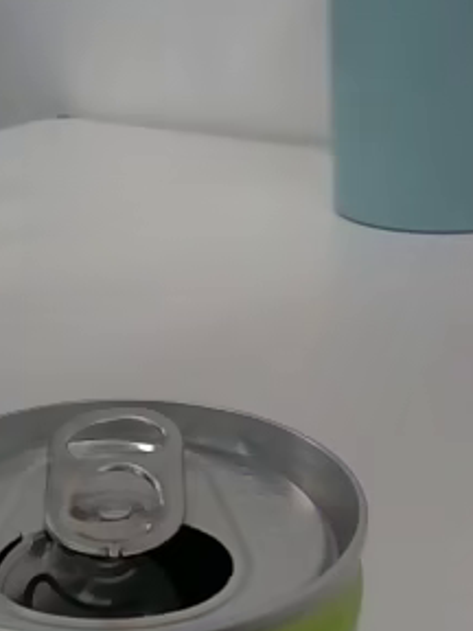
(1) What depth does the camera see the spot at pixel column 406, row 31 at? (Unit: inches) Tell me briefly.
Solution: The depth of the spot at pixel column 406, row 31 is 19.9 in.
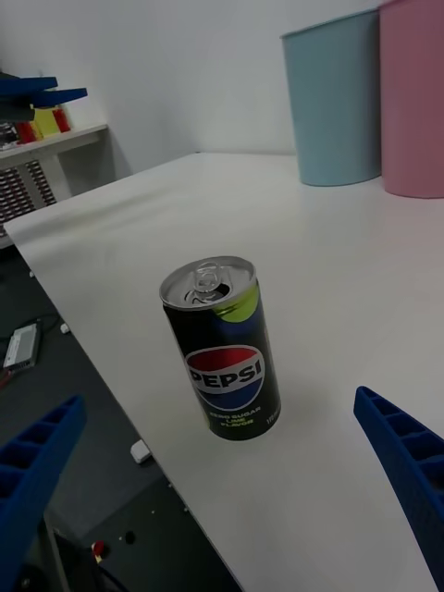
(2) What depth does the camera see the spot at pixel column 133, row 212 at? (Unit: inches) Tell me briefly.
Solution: The depth of the spot at pixel column 133, row 212 is 28.2 in.
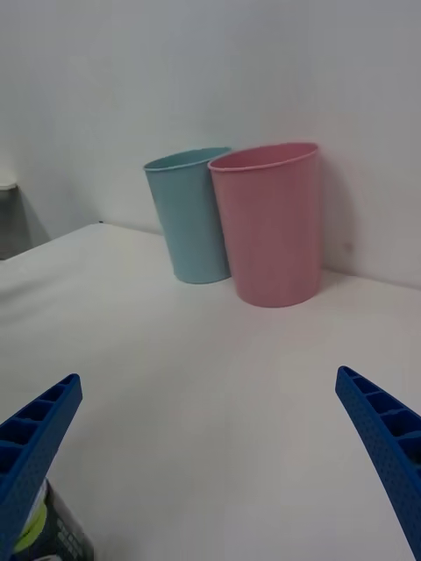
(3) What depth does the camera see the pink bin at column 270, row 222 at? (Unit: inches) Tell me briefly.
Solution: The depth of the pink bin at column 270, row 222 is 18.7 in.
